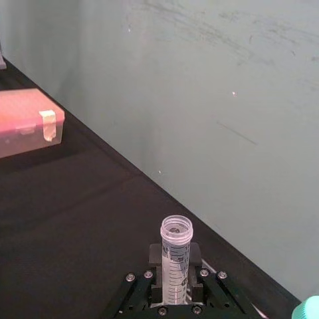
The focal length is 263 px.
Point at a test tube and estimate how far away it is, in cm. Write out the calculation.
Location: (176, 255)
Edge pixels: (161, 260), (189, 260)
Size in pixels = 189 − 161 = 28 px
Real size ≈ 1.5 cm
Distance from the camera = focal length × real size / size in pixels = 263 × 1.5 / 28 = 14.1 cm
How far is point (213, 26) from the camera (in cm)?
63.8
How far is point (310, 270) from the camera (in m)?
0.666
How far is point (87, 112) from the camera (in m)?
1.086
